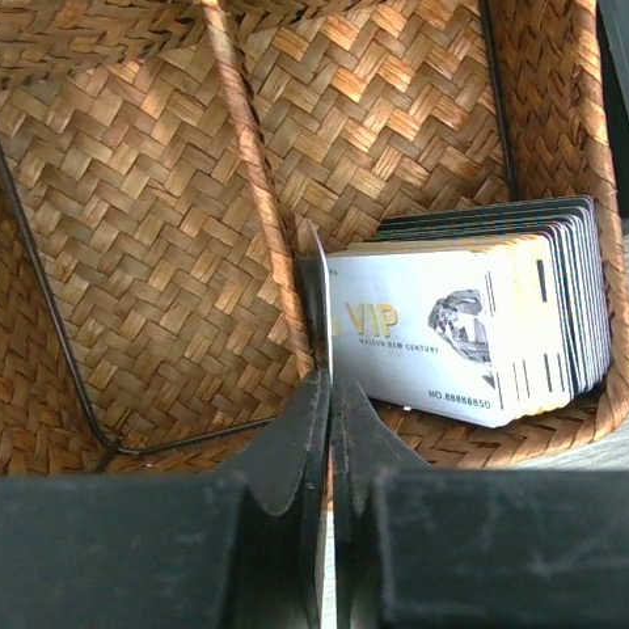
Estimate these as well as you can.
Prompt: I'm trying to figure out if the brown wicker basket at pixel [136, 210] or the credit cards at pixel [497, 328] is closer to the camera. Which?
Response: credit cards

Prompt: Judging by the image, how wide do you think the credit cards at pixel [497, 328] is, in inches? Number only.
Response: 3.5

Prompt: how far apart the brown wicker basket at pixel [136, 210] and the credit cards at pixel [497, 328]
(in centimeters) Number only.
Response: 14.7

